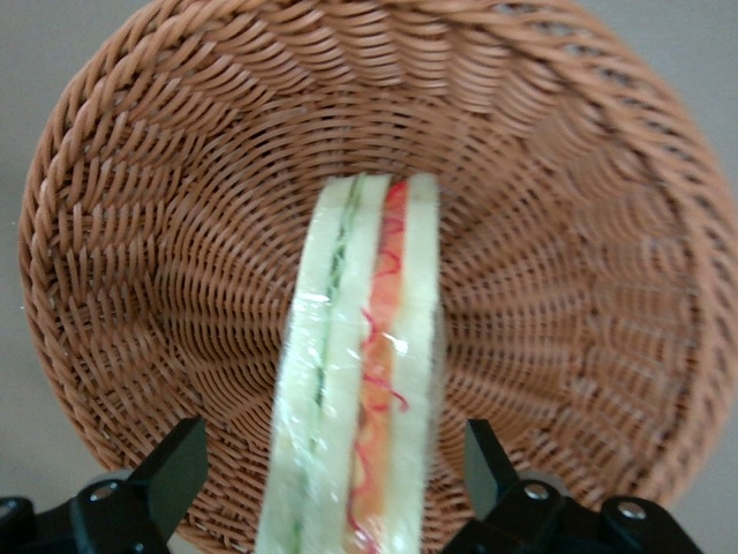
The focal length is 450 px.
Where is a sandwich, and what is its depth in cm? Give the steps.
Position in the image: (356, 371)
Opposite edges: (282, 355), (443, 376)
Apparent size = √((443 - 282)² + (376 - 355)²) = 162 px
Real size ≈ 5.2 cm
Depth = focal length · real size / apparent size = 450 · 5.2 / 162 = 14.4 cm
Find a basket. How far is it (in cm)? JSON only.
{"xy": [149, 230], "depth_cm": 21.9}
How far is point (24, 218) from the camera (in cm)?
18.2
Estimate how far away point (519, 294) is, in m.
0.20
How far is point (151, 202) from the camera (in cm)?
21.1
